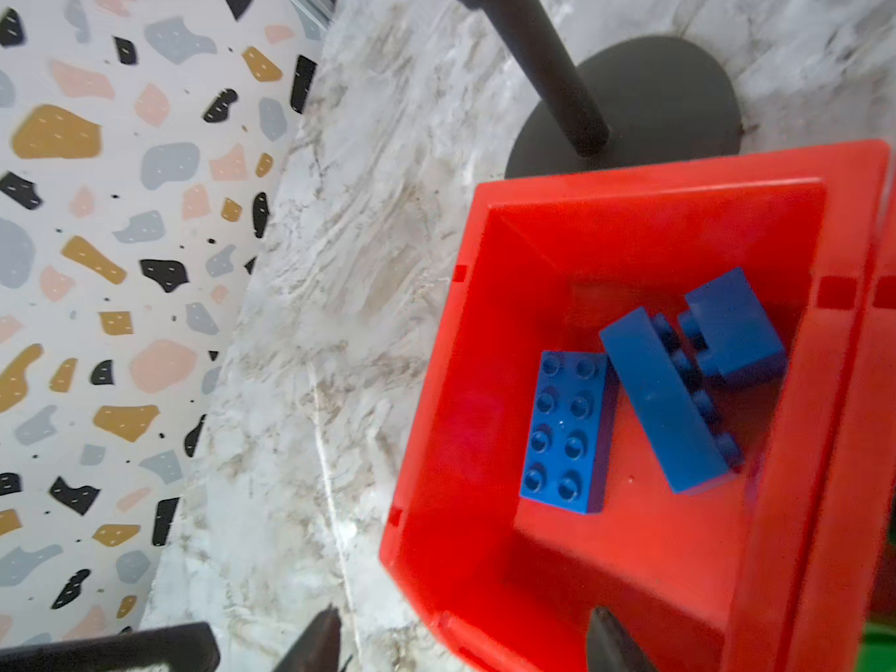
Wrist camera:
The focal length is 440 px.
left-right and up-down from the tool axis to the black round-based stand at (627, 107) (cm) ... 7.9 to the right / 10.2 up
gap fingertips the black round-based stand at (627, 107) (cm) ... 21.8
